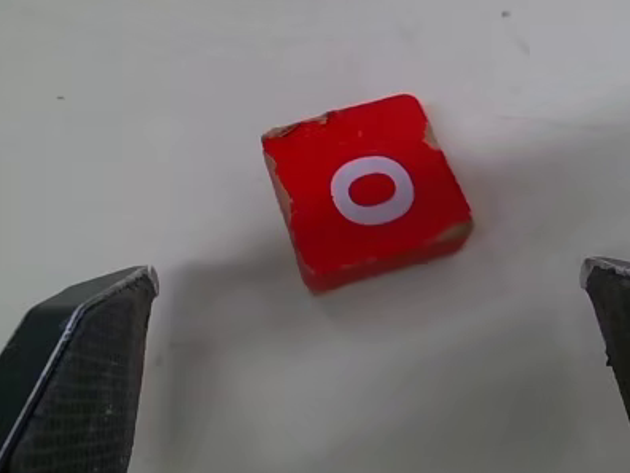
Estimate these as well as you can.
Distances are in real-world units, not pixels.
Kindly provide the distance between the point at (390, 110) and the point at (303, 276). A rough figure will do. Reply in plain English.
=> A string stretched from the point at (390, 110) to the point at (303, 276) would measure 0.04 meters.
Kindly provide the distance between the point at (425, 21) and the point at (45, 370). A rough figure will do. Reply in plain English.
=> A string stretched from the point at (425, 21) to the point at (45, 370) would measure 0.11 meters.
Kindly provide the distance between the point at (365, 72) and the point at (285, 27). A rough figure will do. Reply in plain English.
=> A string stretched from the point at (365, 72) to the point at (285, 27) would measure 0.02 meters.
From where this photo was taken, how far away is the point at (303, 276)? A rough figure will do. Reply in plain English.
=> The camera is separated from the point at (303, 276) by 0.11 meters.
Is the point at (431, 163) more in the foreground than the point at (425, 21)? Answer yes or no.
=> yes
